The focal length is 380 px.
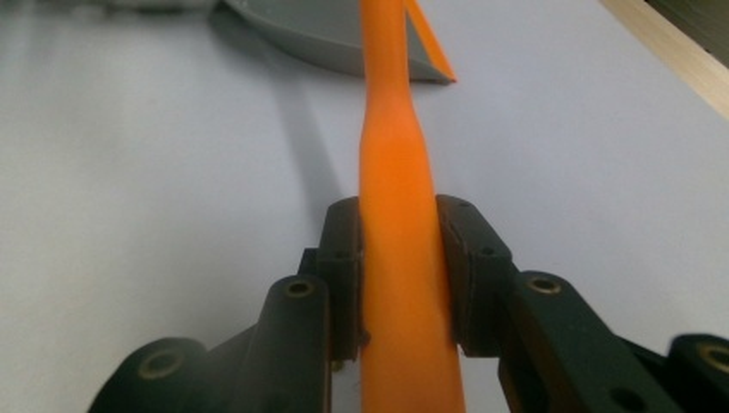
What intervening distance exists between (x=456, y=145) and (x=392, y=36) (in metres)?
0.118

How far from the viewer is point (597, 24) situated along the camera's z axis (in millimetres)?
310

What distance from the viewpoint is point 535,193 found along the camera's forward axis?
0.651 feet

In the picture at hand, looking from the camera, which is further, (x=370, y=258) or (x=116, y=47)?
(x=116, y=47)

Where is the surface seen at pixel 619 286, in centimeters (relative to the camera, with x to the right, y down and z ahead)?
(11.8, 3.7, 17.1)

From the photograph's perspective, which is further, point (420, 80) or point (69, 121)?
point (420, 80)

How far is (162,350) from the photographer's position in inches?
2.34

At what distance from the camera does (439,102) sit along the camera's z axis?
0.762 feet

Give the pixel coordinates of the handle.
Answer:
[396,129]

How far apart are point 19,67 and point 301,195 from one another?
0.185 m

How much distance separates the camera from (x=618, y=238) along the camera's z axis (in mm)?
187

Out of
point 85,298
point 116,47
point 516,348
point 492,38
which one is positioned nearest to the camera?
point 516,348

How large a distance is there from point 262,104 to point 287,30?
0.045m

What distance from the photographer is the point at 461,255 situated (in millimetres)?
78

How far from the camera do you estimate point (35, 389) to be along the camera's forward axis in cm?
12.6

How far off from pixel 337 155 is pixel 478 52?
0.146 metres

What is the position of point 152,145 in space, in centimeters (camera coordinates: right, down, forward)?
(-10.8, -3.1, 19.1)

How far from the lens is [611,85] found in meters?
0.262
